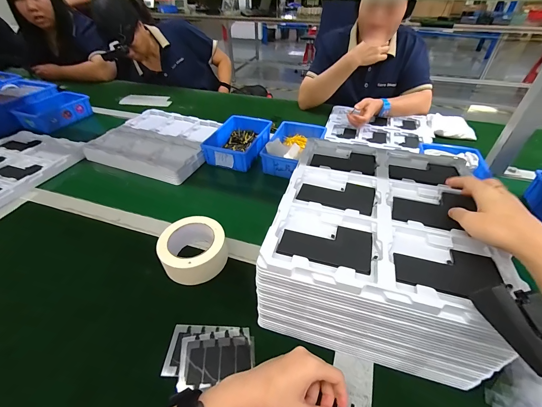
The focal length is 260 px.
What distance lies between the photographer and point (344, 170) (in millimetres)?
437

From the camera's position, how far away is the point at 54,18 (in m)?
1.196

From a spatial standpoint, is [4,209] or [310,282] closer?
[310,282]

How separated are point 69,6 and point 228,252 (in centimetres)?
153.5

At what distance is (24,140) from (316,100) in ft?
3.144

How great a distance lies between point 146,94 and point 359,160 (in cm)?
102.3

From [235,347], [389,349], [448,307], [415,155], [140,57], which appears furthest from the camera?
[140,57]

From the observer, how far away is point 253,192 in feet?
2.255

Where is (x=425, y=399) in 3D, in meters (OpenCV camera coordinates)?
(0.186, 0.234, 0.315)

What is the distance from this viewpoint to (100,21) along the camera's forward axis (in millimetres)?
1028

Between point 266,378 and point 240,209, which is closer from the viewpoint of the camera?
point 266,378

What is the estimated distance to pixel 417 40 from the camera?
88.5 cm

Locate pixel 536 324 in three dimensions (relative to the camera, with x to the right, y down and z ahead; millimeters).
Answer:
(206, 94, 204)

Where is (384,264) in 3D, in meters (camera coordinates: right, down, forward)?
(0.124, 0.067, 0.288)

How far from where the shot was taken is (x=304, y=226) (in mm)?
337

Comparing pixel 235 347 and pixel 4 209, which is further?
pixel 4 209

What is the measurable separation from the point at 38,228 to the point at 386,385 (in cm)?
69.7

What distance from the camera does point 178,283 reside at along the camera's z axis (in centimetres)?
43.5

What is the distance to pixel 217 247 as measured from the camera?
1.414 feet

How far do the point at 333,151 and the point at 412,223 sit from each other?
204 millimetres

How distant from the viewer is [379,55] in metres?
0.784

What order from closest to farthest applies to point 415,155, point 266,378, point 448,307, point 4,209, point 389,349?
point 448,307
point 266,378
point 389,349
point 415,155
point 4,209

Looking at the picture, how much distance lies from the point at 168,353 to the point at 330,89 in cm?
84.9
